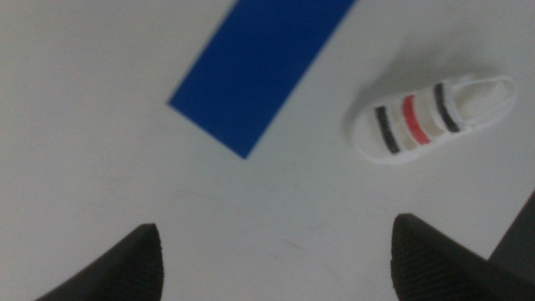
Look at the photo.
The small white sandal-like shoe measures 0.046 m across.
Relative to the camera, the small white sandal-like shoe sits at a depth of 0.303 m.
